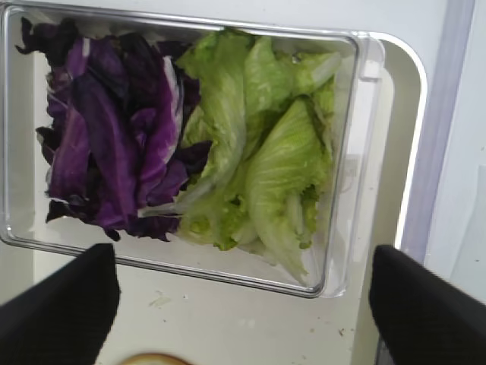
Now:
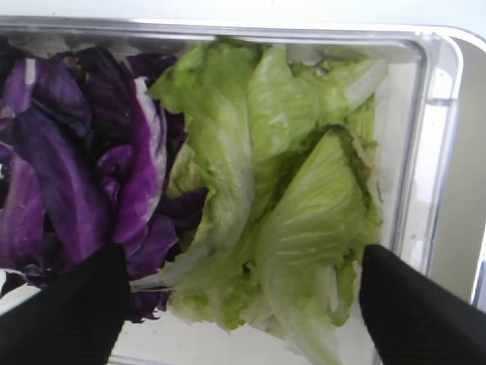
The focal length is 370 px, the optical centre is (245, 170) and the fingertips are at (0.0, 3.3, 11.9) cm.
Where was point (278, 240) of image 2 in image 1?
[260, 173]
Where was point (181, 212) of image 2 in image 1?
[190, 158]
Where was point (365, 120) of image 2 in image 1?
[326, 97]
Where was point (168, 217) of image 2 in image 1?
[181, 162]
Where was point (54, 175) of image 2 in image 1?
[99, 124]
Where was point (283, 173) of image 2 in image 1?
[266, 126]
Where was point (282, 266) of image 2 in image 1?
[263, 192]
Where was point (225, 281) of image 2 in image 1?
[222, 205]
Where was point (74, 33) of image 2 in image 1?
[119, 19]
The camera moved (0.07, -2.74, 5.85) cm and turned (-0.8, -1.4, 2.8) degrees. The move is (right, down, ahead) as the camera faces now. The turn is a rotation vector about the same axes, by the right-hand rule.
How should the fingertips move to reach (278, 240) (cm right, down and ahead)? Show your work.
Match in image 1: (260, 173)
Lens distortion: small
Without the rotation = (260, 173) rotated by (0.8, 1.4, -2.8) degrees = (269, 167)
Disparity in y = 167 - 240 = -73 px
Pixels from centre = 167 - 170 = -3 px
Depth = (focal length * move down - pixels from centre * move ahead) / disparity = (370 * (-2.74) - (-3) * 5.85) / (-73) = (-1013.8 - (-17.55)) / (-73) = -996.25 / (-73) = 13.6 cm
Right of the camera = (x - centre x) * depth / focal length = (278 - 245) * 13.6 / 370 = 1.2 cm
Down from the camera = (y - centre y) * depth / focal length = (240 - 170) * 13.6 / 370 = 2.6 cm
From the fingertips = (right, down, depth) - fingertips = (1.2, 2.6, 13.6) - (0.0, 3.3, 11.9) = (1.2, -0.7, 1.7) cm
Is that point where the fingertips would close? no
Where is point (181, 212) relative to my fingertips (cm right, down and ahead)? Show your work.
Match in image 1: (190, 158)
Lens distortion: small
Without the rotation = (190, 158) rotated by (0.8, 1.4, -2.8) degrees = (199, 155)
Disparity in y = 155 - 212 = -57 px
Pixels from centre = 155 - 170 = -15 px
Depth = (focal length * move down - pixels from centre * move ahead) / disparity = (370 * (-2.74) - (-15) * 5.85) / (-57) = (-1013.8 - (-87.75)) / (-57) = -926.05 / (-57) = 16.2 cm
Right of the camera = (x - centre x) * depth / focal length = (181 - 245) * 16.2 / 370 = -2.8 cm
Down from the camera = (y - centre y) * depth / focal length = (212 - 170) * 16.2 / 370 = 1.8 cm
From the fingertips = (right, down, depth) - fingertips = (-2.8, 1.8, 16.2) - (0.0, 3.3, 11.9) = (-2.8, -1.5, 4.3) cm
Is that point where the fingertips would close? no
